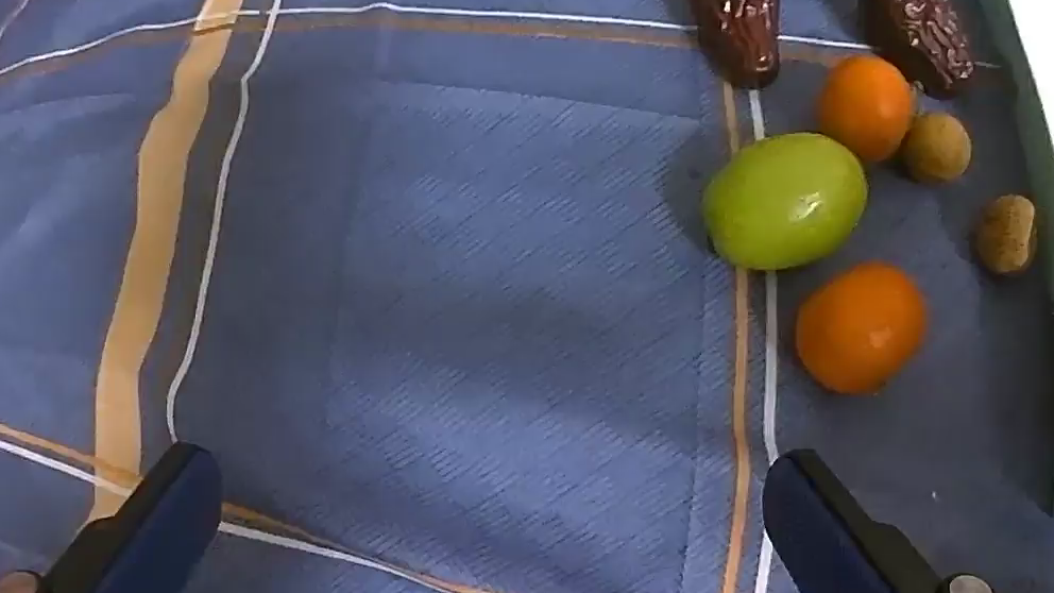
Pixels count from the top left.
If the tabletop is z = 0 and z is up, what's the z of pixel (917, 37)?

Its height is 1.8 centimeters.

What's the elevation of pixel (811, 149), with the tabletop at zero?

Its height is 3.0 centimeters.

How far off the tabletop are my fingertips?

The tips are 6.0 centimeters up.

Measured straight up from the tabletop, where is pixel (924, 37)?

It's 1.9 centimeters up.

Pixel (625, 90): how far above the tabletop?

It's 0.0 centimeters up.

